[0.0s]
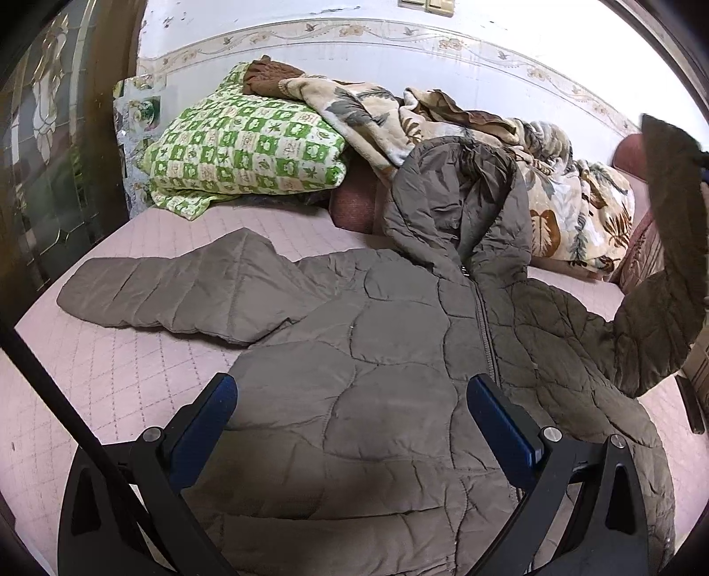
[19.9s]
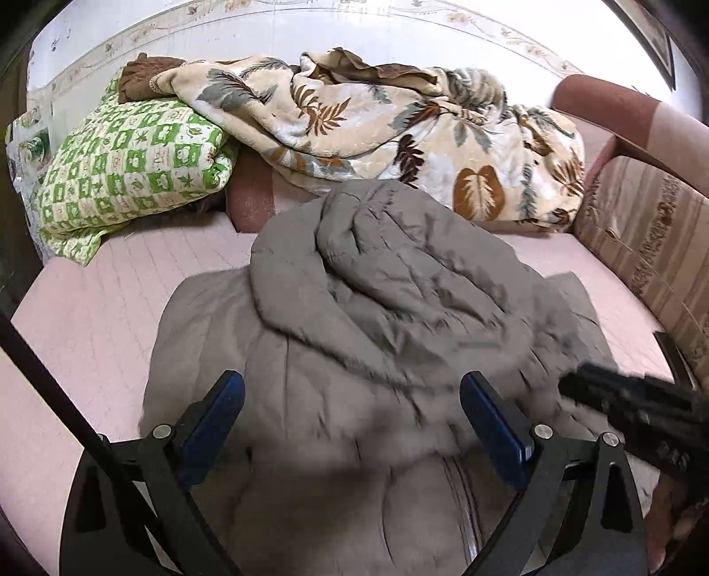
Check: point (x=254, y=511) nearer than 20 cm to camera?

Yes.

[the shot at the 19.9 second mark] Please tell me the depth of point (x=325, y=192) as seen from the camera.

42.4 cm.

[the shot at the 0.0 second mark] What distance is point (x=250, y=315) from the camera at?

25.0 cm.

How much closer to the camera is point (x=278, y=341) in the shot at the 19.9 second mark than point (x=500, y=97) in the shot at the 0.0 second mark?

40.7 cm.

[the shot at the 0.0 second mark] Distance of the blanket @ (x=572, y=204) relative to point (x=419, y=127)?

41.2 cm.

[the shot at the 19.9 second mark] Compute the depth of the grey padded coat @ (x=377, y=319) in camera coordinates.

18.6 cm.

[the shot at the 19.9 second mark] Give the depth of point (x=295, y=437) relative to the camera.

14.7 cm.

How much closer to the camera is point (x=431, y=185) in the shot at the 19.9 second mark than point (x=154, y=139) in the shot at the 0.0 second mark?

17.7 cm.

